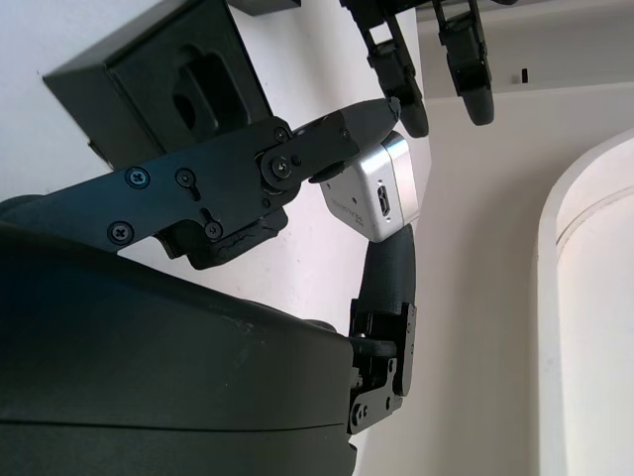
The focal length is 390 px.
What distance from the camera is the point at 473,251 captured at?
829 millimetres

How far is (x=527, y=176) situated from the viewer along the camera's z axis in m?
0.91

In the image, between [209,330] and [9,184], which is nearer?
[209,330]

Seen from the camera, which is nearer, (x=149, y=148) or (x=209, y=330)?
(x=209, y=330)

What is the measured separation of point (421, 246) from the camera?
0.86 meters

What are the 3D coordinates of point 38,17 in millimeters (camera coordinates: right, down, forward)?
(-115, -88, 154)

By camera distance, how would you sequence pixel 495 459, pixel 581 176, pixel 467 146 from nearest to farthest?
pixel 495 459
pixel 581 176
pixel 467 146

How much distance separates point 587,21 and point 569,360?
1120mm

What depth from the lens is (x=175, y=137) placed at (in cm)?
16.8

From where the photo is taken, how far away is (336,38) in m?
0.41

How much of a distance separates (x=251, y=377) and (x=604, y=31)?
61.88 inches

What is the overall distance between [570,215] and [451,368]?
433 millimetres

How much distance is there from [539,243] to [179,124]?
2.292 feet

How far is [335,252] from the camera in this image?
454 mm

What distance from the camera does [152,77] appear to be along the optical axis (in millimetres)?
156

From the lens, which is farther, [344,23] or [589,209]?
[589,209]

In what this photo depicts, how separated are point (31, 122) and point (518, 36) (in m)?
1.49

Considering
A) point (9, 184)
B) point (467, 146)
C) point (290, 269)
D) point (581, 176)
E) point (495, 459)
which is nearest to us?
point (9, 184)

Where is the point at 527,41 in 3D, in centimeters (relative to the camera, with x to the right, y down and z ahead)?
(65.8, -64.3, 125.4)

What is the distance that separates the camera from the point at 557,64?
1177 mm

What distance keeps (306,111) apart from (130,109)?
0.757 ft

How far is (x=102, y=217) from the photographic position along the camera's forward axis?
6.7cm

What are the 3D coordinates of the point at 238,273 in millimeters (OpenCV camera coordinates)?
(-64, 25, 286)
